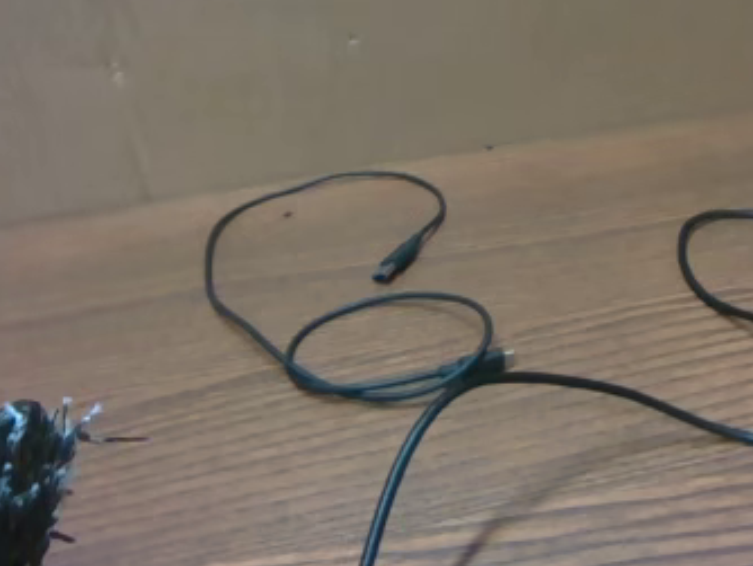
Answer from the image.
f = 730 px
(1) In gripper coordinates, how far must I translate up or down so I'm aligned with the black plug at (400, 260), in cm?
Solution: It's 18 centimeters down in the gripper's frame.
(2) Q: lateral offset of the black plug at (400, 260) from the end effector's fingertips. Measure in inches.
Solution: Left by 1 inch.
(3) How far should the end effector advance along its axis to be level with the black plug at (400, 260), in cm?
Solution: Around 34 centimeters.
